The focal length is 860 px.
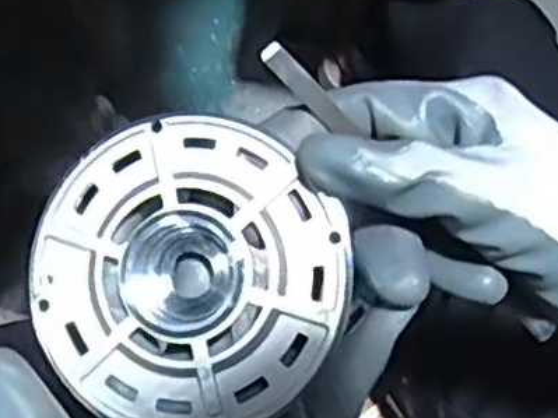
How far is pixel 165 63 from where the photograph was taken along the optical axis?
3.746ft

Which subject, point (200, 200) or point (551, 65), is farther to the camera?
point (551, 65)

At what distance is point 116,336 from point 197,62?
90.5cm

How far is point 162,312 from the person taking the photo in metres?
0.301

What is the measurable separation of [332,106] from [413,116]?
0.091ft

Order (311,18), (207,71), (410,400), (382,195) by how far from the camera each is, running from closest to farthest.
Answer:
(382,195), (410,400), (311,18), (207,71)

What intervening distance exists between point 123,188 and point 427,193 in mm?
107

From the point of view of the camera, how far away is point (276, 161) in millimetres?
298

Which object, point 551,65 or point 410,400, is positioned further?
point 551,65

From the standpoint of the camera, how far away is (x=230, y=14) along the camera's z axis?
47.32 inches

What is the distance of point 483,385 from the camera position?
0.485m

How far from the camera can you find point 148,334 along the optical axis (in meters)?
0.297

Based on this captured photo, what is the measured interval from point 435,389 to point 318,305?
0.237m

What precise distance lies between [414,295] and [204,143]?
0.294 ft

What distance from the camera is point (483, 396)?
486 mm

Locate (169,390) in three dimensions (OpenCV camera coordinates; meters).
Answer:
(-0.037, 0.062, 0.296)

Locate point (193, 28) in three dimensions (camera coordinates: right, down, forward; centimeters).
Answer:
(-11.8, -25.0, 117.7)

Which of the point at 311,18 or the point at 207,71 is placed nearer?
the point at 311,18

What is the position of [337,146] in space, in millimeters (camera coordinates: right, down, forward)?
(19, -20, 278)

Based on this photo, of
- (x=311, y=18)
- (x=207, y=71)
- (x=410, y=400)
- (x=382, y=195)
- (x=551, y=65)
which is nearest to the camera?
(x=382, y=195)

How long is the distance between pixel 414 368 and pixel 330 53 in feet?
1.911

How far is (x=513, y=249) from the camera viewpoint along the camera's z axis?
27.5cm

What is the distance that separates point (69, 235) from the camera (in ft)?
0.993
